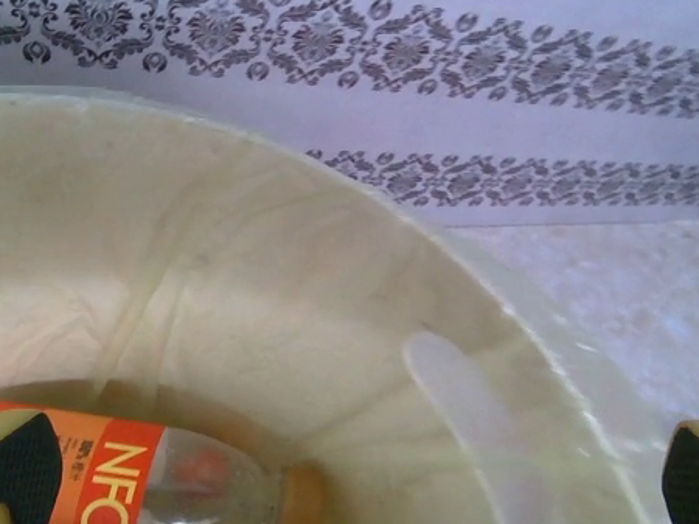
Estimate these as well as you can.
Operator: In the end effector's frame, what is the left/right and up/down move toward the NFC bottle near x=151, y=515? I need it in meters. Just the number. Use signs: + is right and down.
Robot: -0.083, 0.138
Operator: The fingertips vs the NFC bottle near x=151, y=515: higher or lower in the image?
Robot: higher
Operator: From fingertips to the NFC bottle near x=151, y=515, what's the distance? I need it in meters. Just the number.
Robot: 0.188
